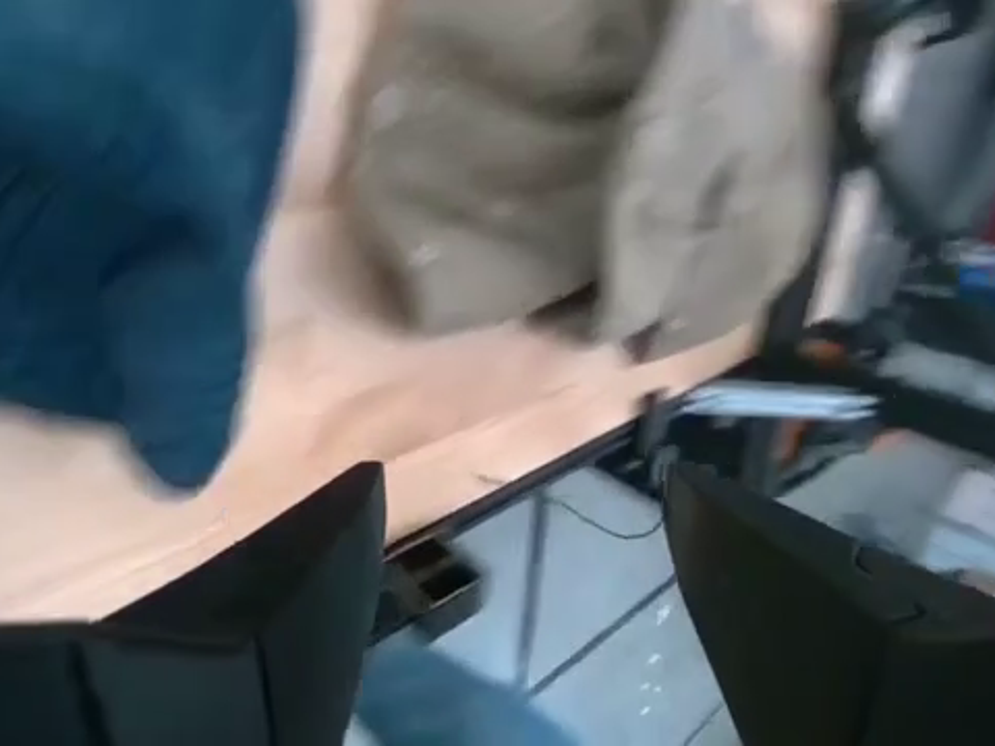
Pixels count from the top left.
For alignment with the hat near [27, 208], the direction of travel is left.
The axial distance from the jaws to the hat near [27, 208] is 9.6 cm.
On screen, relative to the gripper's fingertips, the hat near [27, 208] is higher.
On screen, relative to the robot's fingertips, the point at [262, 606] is lower.
